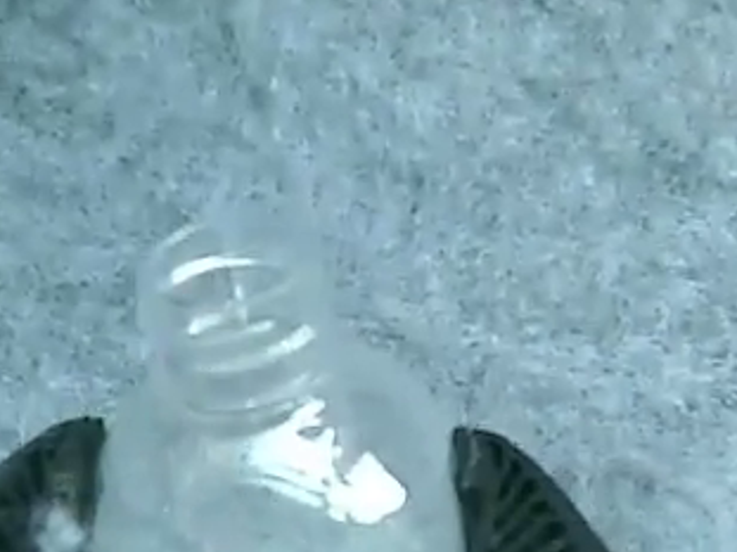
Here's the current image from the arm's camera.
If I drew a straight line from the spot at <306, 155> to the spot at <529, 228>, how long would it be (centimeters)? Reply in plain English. The segment joining the spot at <306, 155> and the spot at <529, 228> has a length of 4.6 centimeters.
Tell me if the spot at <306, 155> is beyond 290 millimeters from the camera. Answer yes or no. No.
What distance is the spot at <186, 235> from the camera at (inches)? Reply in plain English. Measured from the camera, the spot at <186, 235> is 7.8 inches away.
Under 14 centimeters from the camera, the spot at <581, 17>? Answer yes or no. No.
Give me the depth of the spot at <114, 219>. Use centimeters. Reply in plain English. The camera is separated from the spot at <114, 219> by 19.7 centimeters.
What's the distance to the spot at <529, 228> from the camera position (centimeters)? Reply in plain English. The spot at <529, 228> is at a depth of 20.9 centimeters.
